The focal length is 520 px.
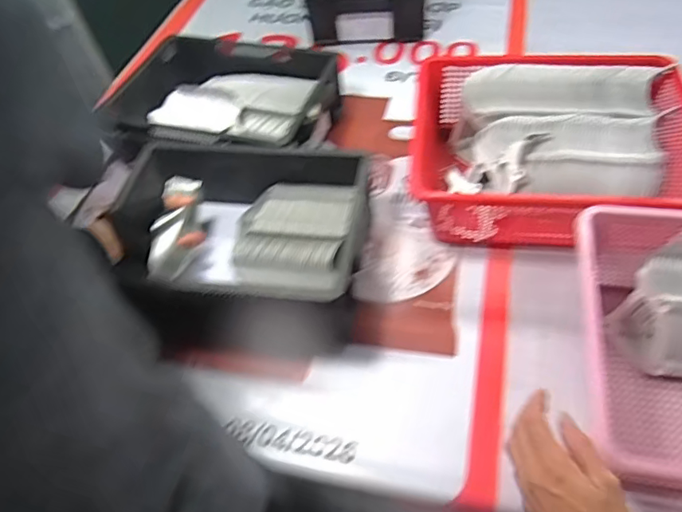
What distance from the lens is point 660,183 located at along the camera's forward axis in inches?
27.71

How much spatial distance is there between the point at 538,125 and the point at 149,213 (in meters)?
0.562

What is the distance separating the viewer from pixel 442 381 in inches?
25.23

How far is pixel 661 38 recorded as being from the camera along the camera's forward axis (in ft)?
4.431

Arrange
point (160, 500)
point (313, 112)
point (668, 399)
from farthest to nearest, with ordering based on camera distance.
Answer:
point (313, 112)
point (668, 399)
point (160, 500)

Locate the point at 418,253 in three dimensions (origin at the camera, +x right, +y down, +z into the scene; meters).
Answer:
(0.113, -0.004, 0.758)

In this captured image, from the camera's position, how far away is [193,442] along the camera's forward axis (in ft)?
1.375

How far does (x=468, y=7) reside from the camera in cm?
116.9

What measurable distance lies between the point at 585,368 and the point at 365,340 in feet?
0.893

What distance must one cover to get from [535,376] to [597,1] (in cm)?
110.4

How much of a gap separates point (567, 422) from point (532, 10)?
1.174 meters

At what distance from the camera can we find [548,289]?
0.703 meters

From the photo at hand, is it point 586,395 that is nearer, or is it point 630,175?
point 586,395

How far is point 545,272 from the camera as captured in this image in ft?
2.362

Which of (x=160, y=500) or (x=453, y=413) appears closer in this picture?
(x=160, y=500)

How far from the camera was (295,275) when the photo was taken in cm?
73.8

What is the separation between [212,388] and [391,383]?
0.220 m

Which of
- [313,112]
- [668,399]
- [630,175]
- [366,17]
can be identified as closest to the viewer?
[668,399]

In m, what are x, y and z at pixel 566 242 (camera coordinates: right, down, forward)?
(0.324, -0.020, 0.740)

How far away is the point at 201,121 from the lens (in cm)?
94.2

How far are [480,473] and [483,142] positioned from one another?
46.5 centimetres

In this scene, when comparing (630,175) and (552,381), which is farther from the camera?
(630,175)

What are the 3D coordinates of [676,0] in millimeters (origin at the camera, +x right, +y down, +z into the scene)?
(832, -634, 1267)
